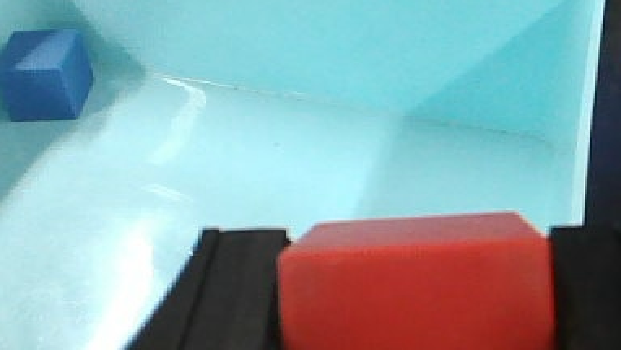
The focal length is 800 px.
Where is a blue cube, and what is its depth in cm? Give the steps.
Pixel: (44, 74)
Edge pixels: (42, 32), (45, 119)
Size in pixels = √((45 - 42)² + (119 - 32)²) = 87 px
Real size ≈ 4.6 cm
Distance = focal length × real size / size in pixels = 800 × 4.6 / 87 = 42.3 cm
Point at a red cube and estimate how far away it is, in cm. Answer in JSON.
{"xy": [420, 318], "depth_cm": 9.2}
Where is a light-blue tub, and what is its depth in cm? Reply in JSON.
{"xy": [293, 80], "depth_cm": 43.7}
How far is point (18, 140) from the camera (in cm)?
41.5
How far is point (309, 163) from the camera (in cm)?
40.3
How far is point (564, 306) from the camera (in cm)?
9.2
